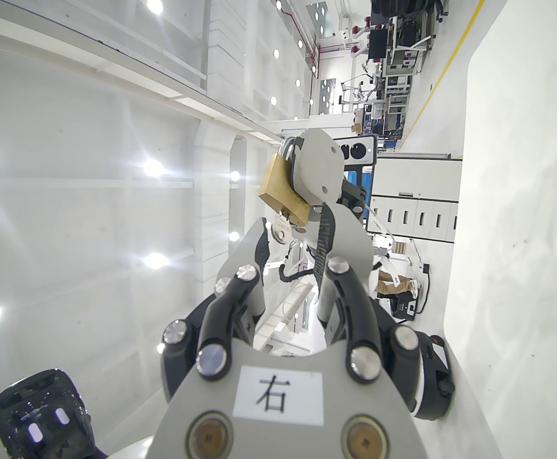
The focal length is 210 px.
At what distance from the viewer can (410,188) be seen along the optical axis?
74.36 inches

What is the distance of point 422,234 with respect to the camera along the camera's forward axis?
1921 millimetres

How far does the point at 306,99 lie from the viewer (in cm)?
596.8

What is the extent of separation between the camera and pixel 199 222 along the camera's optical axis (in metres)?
3.385

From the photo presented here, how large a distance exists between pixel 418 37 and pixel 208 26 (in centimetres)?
364.2

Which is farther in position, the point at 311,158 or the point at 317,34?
the point at 317,34

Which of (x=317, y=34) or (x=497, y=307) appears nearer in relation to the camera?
(x=497, y=307)

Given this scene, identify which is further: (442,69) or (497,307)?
(442,69)

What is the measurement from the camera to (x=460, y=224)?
16.66 inches

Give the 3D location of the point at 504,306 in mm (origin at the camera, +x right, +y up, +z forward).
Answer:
(296, -115, 262)

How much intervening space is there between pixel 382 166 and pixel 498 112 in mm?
1765

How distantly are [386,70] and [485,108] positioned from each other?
17.101ft

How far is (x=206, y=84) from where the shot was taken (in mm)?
3217

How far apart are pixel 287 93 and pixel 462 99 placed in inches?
156.39

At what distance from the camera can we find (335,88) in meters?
5.712

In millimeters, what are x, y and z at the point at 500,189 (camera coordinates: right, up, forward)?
(319, 47, 292)

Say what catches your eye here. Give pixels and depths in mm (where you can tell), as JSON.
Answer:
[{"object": "padlock", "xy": [282, 186], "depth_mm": 142}, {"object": "key", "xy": [280, 229]}]

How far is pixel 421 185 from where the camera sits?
187.0cm
